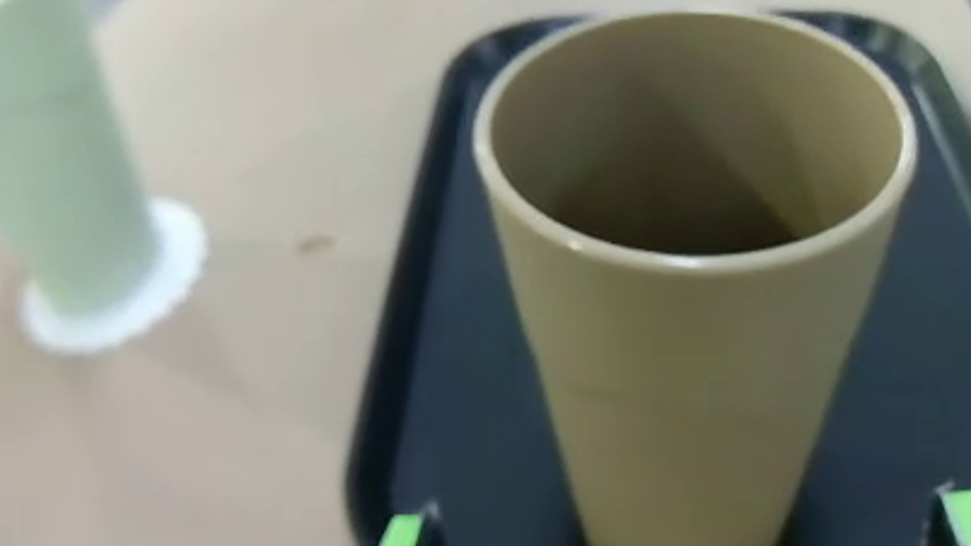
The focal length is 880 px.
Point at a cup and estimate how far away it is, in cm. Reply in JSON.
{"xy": [696, 283], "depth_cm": 14.1}
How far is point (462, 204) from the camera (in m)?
0.388
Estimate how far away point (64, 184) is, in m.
0.302
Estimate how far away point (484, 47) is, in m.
0.466
